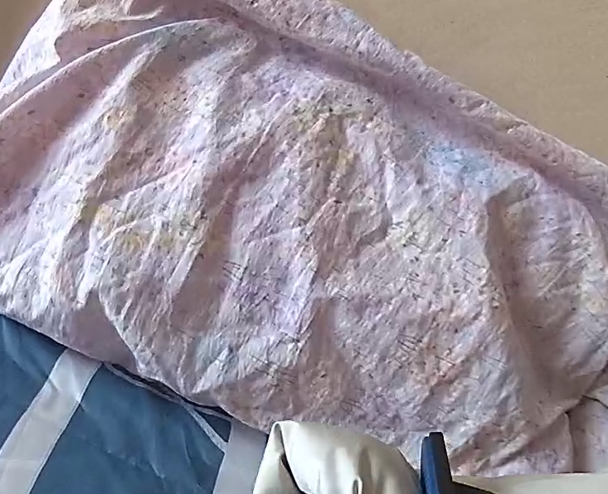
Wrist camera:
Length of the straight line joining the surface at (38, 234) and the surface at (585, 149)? about 46.4 cm
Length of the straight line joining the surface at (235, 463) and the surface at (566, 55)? about 43.8 cm
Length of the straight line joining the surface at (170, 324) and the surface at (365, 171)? about 15.9 cm
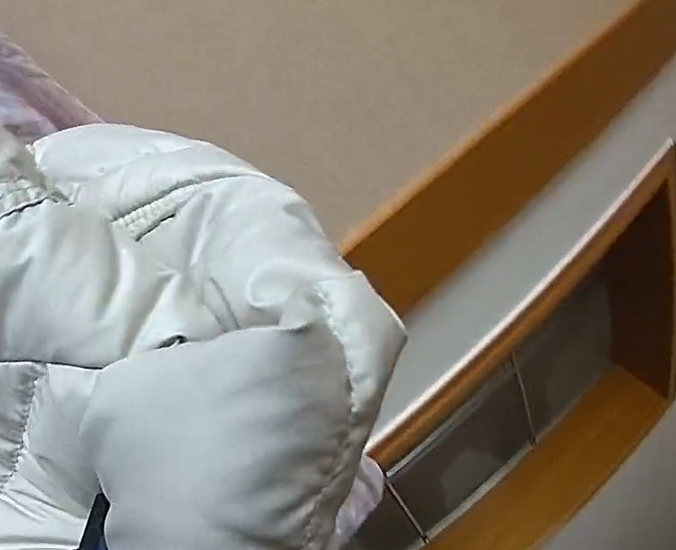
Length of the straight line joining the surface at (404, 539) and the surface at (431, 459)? about 28.2 cm
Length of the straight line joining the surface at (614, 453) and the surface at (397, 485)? about 78.0 cm
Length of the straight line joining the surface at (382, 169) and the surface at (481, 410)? about 113.0 cm
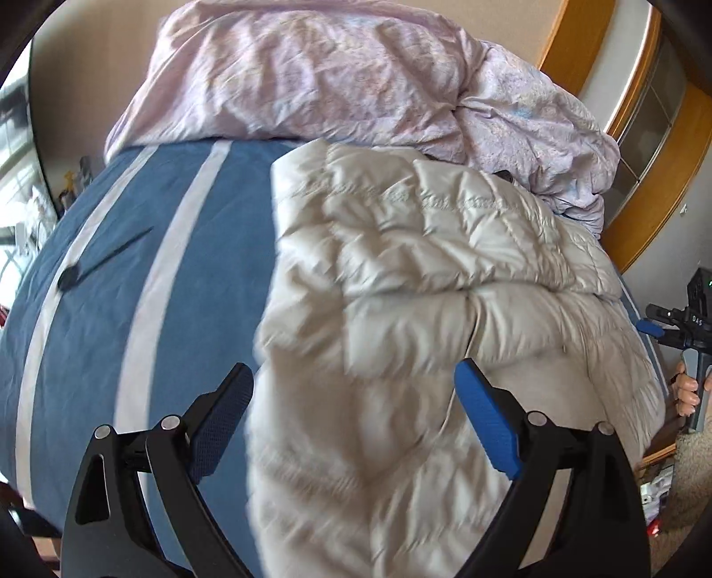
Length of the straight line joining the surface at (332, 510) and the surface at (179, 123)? about 48.1 cm
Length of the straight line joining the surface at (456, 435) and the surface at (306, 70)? about 44.8 cm
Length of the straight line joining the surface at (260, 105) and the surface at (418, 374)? about 38.3 cm
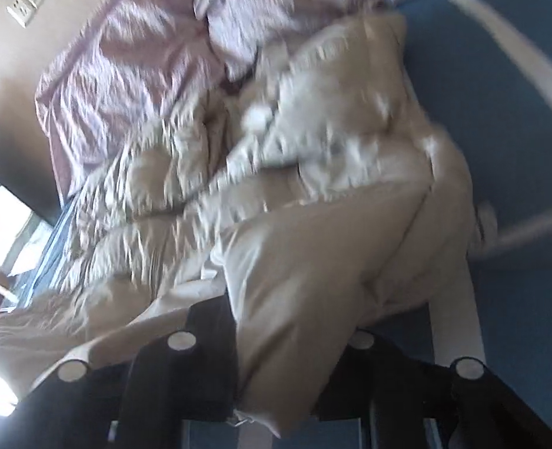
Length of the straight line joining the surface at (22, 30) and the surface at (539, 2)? about 110.0 cm
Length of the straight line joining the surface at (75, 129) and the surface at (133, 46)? about 25.6 cm
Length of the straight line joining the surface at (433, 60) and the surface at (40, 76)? about 100.8 cm
